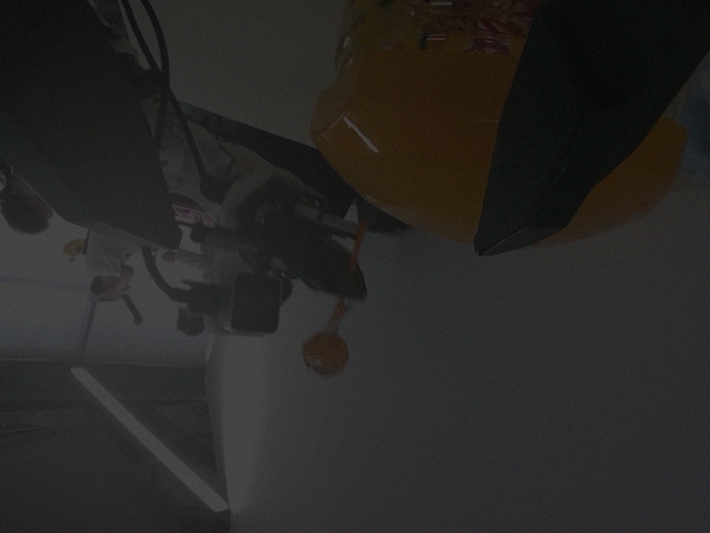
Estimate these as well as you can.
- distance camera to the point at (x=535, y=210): 71 mm.
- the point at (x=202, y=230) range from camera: 290 mm.
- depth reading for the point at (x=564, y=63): 60 mm.
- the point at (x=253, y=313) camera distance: 315 mm.
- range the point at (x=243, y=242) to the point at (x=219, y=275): 43 mm.
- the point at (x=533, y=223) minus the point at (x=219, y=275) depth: -243 mm.
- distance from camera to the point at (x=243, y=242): 291 mm.
